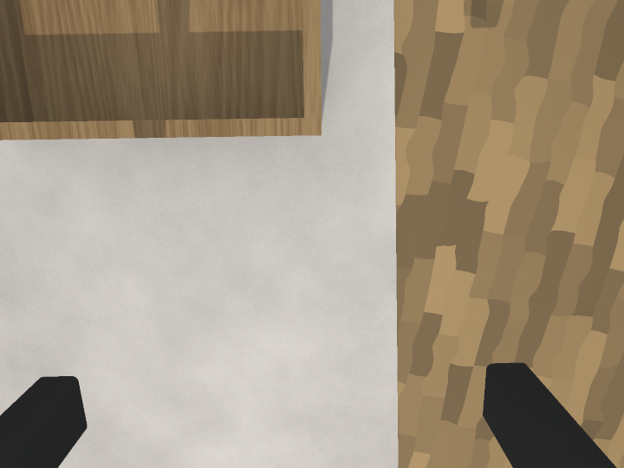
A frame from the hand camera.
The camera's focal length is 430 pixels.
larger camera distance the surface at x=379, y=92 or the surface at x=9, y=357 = the surface at x=9, y=357
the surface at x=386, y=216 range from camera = 19.1 cm
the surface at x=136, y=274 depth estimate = 19.8 cm
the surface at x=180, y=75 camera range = 17.5 cm
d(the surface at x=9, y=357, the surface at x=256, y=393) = 12.1 cm
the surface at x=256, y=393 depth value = 21.3 cm
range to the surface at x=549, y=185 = 18.9 cm
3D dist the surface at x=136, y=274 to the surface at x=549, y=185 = 19.0 cm
